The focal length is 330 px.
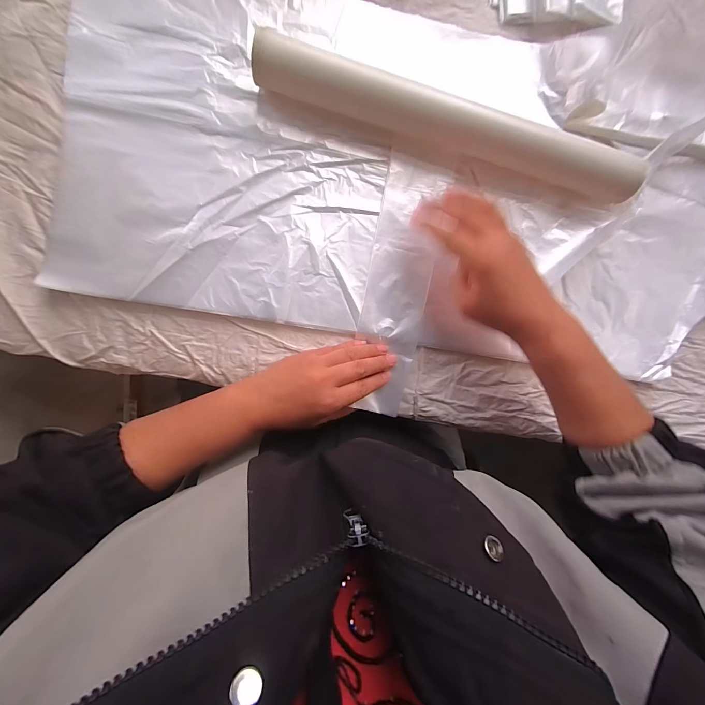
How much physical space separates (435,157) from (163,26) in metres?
0.268

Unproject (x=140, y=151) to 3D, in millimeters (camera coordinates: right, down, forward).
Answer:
(-192, -182, 297)

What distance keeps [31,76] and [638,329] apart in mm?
627

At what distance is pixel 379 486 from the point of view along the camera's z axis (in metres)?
0.179

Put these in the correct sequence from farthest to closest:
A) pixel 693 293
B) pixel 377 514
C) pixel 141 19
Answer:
pixel 693 293 → pixel 141 19 → pixel 377 514

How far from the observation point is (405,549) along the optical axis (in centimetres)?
14.9

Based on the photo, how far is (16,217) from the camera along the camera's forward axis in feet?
0.981

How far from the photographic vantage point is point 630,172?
30.1 centimetres

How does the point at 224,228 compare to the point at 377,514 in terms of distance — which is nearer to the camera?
the point at 377,514

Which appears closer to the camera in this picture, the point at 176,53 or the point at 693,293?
the point at 176,53

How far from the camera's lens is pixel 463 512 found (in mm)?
164

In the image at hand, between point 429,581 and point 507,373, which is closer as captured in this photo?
point 429,581

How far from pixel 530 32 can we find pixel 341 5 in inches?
7.53

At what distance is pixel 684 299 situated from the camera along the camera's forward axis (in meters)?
0.344

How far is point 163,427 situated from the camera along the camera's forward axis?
0.268m

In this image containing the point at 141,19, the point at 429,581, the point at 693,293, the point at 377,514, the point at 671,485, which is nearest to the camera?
the point at 429,581

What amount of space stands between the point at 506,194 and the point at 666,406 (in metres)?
0.290

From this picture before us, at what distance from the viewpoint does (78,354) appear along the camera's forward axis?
32.0 centimetres

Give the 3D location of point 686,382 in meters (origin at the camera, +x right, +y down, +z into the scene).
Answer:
(0.365, 0.033, 0.358)

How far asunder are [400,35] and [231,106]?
176 mm

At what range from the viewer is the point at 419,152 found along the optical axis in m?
0.319

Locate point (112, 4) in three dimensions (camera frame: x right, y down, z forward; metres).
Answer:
(-0.208, -0.302, 0.284)

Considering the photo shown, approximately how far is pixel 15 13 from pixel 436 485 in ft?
1.672
